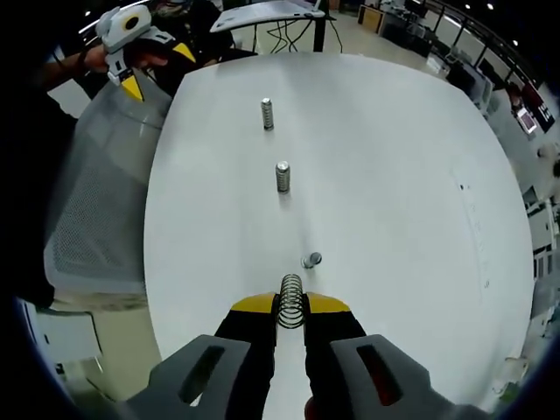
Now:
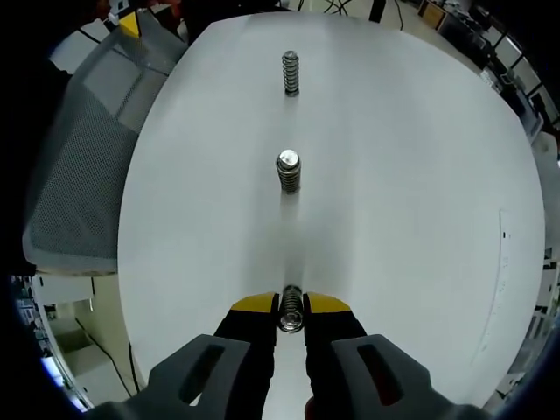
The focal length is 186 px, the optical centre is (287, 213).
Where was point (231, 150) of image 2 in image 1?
[235, 175]
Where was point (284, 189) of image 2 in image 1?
[280, 190]
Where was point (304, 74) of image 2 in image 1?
[272, 112]
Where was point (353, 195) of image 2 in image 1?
[326, 186]
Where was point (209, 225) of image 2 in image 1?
[230, 229]
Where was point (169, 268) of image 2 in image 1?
[201, 272]
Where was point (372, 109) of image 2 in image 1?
[326, 127]
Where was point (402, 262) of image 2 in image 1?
[375, 222]
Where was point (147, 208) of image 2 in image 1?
[172, 231]
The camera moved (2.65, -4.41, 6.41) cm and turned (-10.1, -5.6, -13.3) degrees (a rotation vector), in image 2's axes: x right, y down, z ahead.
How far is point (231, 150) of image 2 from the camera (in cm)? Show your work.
In image 1: (235, 175)
Lens distortion: too large to triangulate
Depth ≈ 17.2 cm
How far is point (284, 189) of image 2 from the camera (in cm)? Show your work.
In image 1: (280, 190)
Lens distortion: small
Corrected for the turn = (280, 190) rotated by (10.1, 5.6, 13.3) degrees = (308, 157)
Shift in y = 157 - 189 = -32 px
Pixels from centre = 157 - 213 = -56 px
Depth = (focal length × move down - pixels from centre × move ahead) / shift = (186 × (-4.41) - (-56) × 6.41) / (-32) = (-820.26 - (-358.96)) / (-32) = -461.3 / (-32) = 14.4 cm
